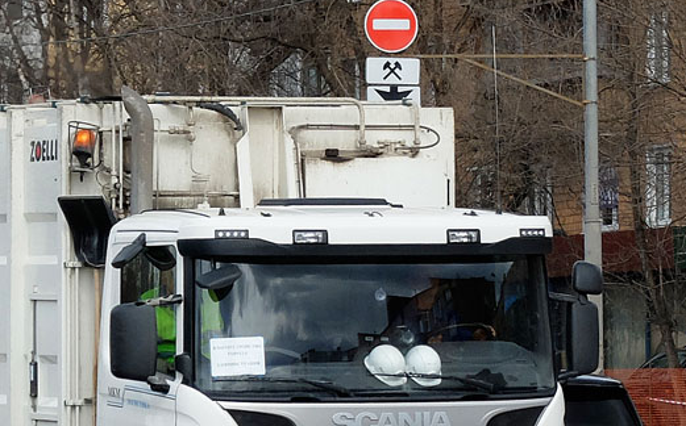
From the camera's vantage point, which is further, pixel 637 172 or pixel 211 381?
pixel 637 172

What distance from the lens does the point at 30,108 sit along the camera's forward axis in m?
12.6

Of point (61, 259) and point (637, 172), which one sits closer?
point (61, 259)

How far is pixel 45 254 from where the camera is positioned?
12338 millimetres

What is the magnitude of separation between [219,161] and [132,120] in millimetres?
574

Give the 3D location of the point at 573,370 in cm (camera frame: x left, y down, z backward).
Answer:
(-116, 79, -1194)

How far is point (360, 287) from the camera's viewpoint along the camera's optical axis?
1137cm

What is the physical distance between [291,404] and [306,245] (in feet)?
2.54

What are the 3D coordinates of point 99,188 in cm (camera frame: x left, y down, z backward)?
(126, -13, -1221)

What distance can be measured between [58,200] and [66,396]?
1.01m

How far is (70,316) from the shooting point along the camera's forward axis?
12073mm

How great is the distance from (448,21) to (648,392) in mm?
8096

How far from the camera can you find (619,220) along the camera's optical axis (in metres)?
48.1

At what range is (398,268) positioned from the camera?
1146 centimetres

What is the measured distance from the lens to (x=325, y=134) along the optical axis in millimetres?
12694

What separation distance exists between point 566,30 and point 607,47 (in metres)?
0.76

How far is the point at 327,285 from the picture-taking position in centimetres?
1132

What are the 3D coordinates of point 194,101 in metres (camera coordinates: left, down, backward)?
(0.78, -0.58, -12.37)

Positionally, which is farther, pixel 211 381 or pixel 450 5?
pixel 450 5

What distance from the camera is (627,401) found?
22.2 m

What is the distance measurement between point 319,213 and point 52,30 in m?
34.0
